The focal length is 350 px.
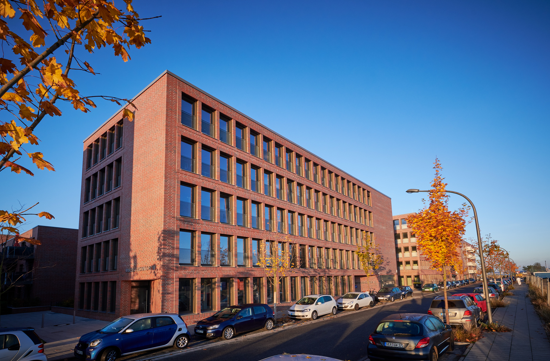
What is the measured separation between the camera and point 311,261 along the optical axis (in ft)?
111

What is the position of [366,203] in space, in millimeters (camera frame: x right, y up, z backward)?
(12759, -3206, -49592)

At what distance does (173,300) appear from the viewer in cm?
1985

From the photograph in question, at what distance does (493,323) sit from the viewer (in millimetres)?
15698

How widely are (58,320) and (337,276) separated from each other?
25908mm

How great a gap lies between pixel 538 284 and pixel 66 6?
44.5m

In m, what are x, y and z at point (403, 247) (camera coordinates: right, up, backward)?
(27.09, -14.13, -74.96)

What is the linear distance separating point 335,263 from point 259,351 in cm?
2667

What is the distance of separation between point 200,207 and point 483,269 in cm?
1619

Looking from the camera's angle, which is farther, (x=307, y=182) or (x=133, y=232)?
(x=307, y=182)

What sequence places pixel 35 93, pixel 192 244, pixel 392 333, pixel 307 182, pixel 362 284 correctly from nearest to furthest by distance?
1. pixel 35 93
2. pixel 392 333
3. pixel 192 244
4. pixel 307 182
5. pixel 362 284

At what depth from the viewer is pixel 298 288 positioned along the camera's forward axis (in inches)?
1212

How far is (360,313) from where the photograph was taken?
26.1 metres

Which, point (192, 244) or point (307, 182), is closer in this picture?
point (192, 244)

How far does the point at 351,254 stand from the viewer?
41958 mm

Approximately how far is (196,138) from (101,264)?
40.1ft

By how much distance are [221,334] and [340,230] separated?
90.1 ft

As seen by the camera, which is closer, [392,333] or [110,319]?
[392,333]

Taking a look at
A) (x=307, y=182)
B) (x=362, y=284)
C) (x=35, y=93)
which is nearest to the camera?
(x=35, y=93)

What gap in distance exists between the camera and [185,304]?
68.8 feet

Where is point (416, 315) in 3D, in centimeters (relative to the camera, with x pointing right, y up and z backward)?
(423, -405, -1060)

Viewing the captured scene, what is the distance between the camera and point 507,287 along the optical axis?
161ft

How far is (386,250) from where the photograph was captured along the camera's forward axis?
170 ft
